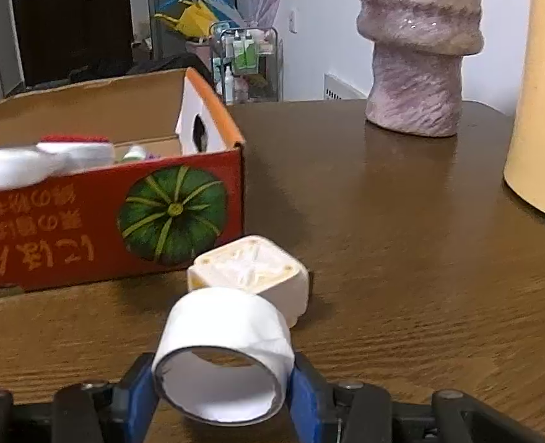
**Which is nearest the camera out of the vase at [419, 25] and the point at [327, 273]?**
point at [327, 273]

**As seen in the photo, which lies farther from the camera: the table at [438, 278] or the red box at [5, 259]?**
table

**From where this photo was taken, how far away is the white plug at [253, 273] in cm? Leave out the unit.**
20

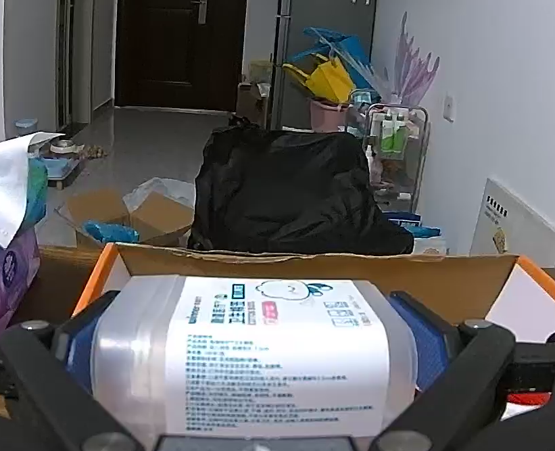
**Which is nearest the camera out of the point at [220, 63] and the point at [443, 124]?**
point at [443, 124]

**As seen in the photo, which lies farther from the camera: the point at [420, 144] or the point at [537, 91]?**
point at [420, 144]

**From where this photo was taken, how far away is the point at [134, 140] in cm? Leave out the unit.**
352

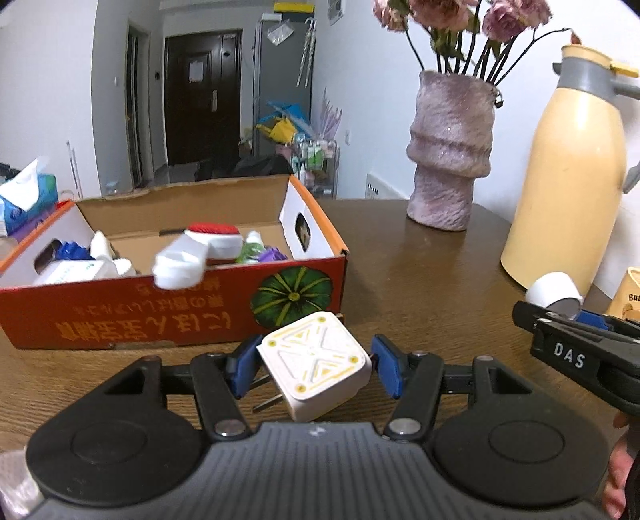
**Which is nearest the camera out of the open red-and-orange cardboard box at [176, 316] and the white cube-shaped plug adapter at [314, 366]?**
white cube-shaped plug adapter

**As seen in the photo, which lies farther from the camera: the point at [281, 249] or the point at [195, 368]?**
point at [281, 249]

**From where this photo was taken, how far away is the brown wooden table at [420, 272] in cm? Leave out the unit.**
33

